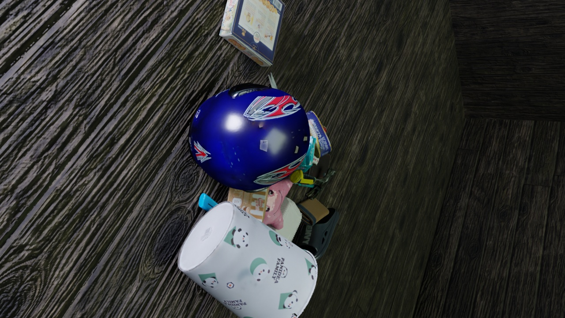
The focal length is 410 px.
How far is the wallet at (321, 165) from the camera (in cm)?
143.0
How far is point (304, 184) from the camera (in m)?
1.358
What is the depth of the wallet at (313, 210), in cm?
136.0
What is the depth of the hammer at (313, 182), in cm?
127.3
